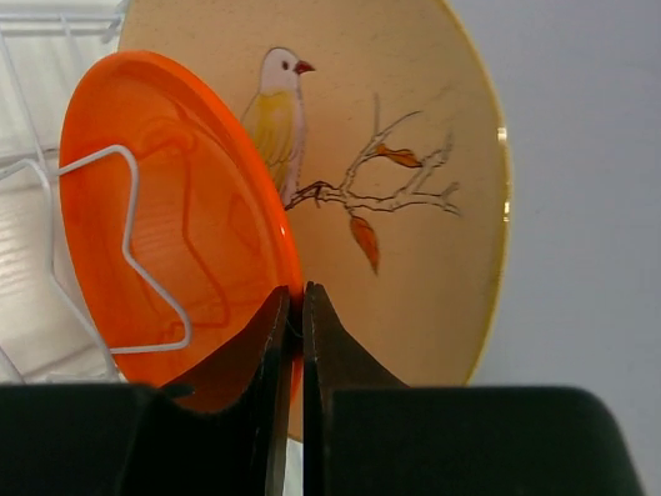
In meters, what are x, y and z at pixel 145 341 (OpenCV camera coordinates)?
(-0.085, 0.043, 0.226)

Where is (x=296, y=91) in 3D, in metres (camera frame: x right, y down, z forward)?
(-0.012, -0.057, 0.179)

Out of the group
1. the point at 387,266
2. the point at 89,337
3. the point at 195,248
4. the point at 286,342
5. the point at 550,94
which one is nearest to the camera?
the point at 286,342

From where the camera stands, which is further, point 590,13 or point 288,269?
point 590,13

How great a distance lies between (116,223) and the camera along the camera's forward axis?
0.219m

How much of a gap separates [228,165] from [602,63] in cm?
24.3

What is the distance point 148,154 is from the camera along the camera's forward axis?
0.194 m

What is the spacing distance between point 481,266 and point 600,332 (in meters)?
0.251

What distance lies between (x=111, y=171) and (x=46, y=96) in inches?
3.03

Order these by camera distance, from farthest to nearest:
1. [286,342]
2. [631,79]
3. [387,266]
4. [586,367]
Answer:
[586,367] → [631,79] → [387,266] → [286,342]

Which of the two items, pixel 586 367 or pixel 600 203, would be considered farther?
pixel 586 367

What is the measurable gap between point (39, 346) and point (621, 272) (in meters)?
0.339

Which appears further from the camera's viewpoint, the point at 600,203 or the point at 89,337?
the point at 600,203

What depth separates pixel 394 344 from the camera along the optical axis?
17.0 centimetres

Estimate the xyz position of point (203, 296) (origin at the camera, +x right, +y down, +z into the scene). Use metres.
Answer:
(-0.052, 0.020, 0.199)

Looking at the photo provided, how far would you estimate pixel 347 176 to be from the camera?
6.91 inches

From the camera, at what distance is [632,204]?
30.2 cm

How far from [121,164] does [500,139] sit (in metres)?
0.153

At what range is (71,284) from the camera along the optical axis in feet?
0.810

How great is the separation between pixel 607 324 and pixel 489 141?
0.860ft

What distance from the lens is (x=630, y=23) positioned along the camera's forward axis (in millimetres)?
274

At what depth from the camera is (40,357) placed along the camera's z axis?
0.767 feet

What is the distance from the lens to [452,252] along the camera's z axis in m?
0.148
